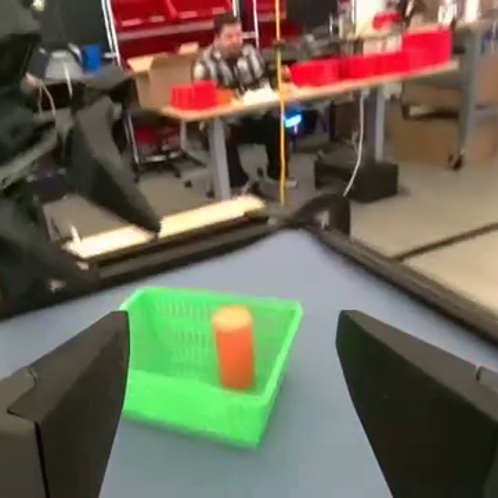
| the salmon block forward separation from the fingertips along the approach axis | 19.8 centimeters |
